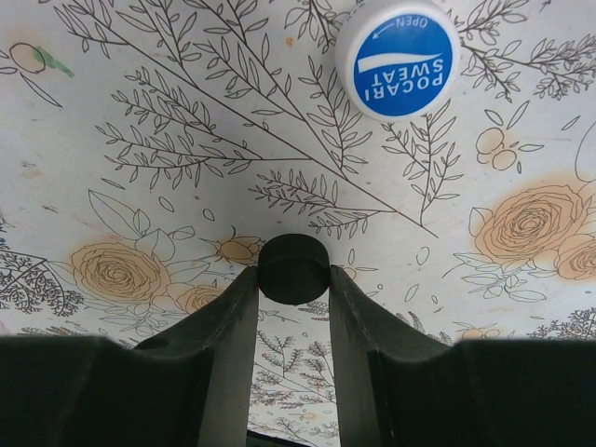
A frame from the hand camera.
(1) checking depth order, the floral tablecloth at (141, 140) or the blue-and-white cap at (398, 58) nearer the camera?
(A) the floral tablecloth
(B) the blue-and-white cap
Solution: B
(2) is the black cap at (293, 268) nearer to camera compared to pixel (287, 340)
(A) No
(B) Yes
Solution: B
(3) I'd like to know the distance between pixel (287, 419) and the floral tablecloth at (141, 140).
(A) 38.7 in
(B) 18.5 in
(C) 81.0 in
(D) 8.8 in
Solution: D
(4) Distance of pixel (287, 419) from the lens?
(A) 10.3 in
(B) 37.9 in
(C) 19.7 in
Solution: A
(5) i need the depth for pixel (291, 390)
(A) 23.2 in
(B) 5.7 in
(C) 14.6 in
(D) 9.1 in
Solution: D
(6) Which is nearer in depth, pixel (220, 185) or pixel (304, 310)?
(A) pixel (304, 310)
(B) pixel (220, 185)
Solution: B
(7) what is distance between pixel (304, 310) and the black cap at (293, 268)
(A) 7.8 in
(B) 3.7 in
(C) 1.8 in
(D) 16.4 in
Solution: C
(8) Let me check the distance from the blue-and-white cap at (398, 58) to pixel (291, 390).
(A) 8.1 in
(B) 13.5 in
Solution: A
